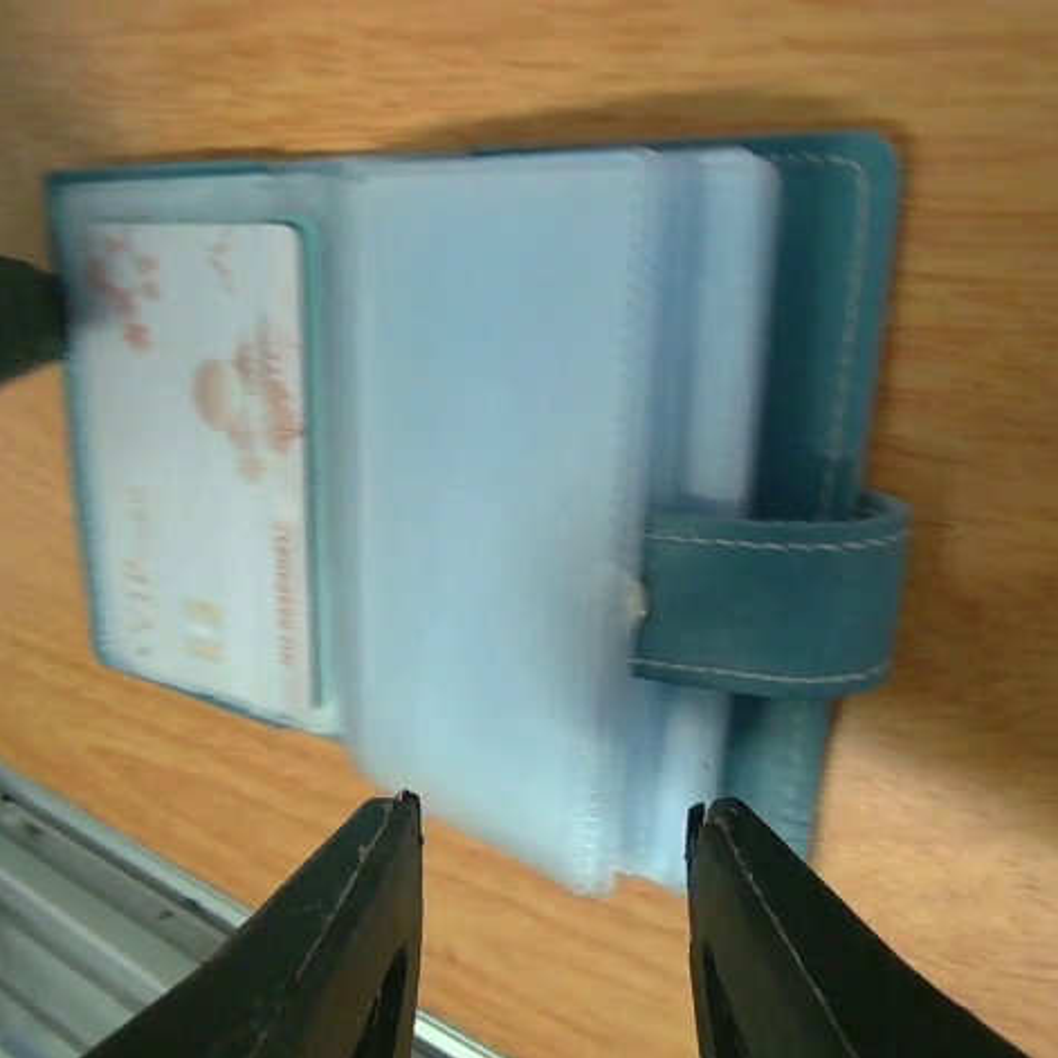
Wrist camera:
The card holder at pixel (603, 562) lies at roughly 10.6 cm from the camera.
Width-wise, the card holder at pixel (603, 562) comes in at 9.4 cm.
